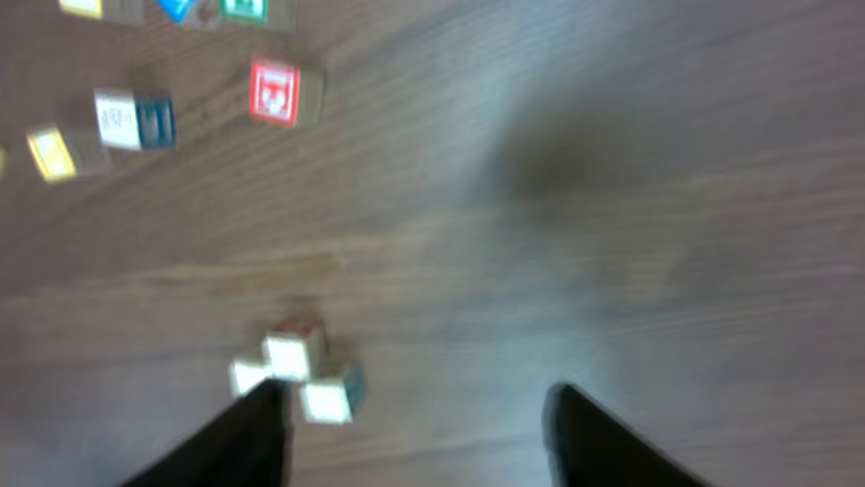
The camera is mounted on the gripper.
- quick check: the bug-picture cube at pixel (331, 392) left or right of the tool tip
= left
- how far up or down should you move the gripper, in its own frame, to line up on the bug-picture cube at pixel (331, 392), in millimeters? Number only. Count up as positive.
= -150
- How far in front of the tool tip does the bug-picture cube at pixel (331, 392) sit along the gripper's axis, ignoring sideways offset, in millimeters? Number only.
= 160
